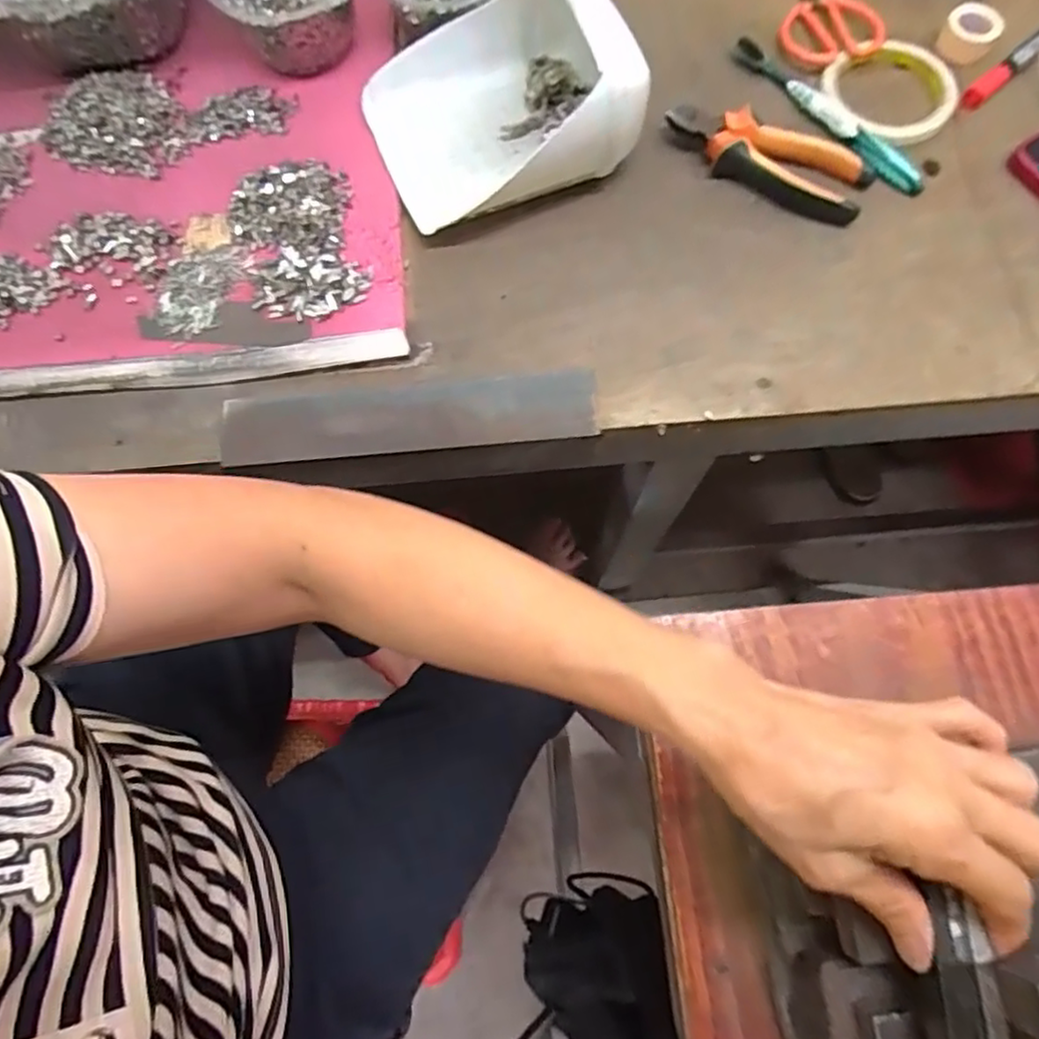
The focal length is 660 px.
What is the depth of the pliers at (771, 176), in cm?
47.7
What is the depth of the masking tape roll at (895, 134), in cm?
50.5
